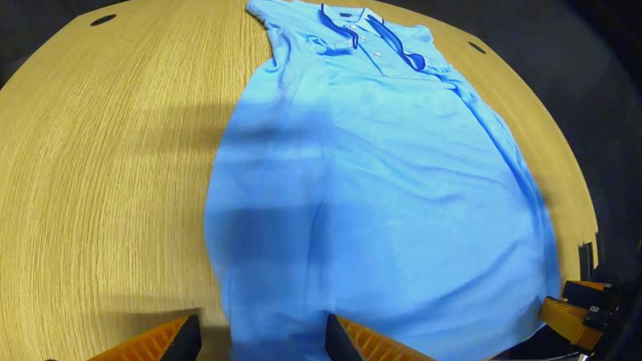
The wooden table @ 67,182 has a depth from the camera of 5.2 inches.
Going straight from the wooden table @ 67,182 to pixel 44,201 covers 1.1 inches.
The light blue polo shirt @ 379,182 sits 7.7 inches from the camera.
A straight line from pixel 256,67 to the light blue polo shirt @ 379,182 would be 6.7 inches long.
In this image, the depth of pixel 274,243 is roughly 6.0 inches.
